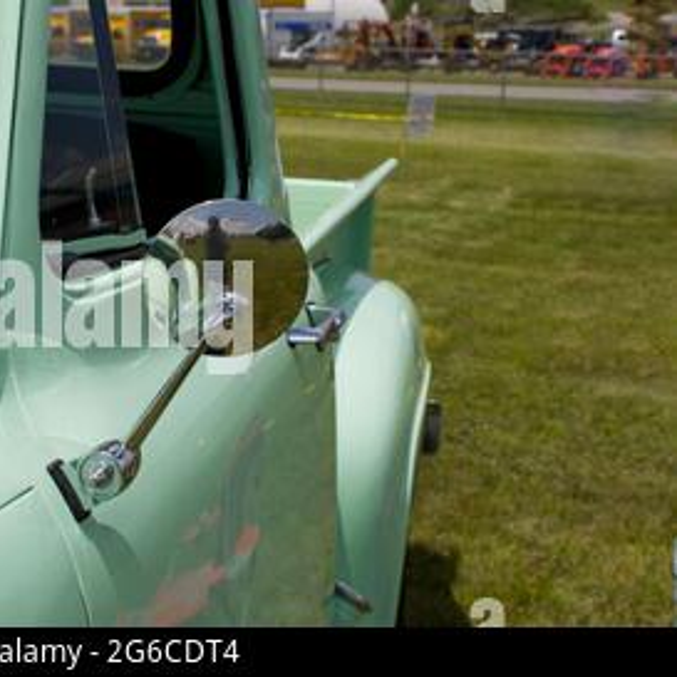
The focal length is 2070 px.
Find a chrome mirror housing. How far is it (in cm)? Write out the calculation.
Position in the image: (207, 318)
Edge pixels: (75, 517), (274, 214)
Span in the image = √((274 - 75)² + (517 - 214)²) = 363 px
Actual span ≈ 28.1 cm
Distance = focal length × actual span / span in the image = 2070 × 28.1 / 363 = 160.2 cm
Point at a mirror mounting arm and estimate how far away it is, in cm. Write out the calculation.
Position in the image: (117, 455)
Edge pixels: (70, 509), (207, 343)
Span in the image = √((207 - 70)² + (509 - 343)²) = 215 px
Actual span ≈ 15.4 cm
Distance = focal length × actual span / span in the image = 2070 × 15.4 / 215 = 148.3 cm
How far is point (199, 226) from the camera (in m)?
1.590
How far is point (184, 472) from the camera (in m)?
1.632
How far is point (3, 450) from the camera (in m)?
1.477
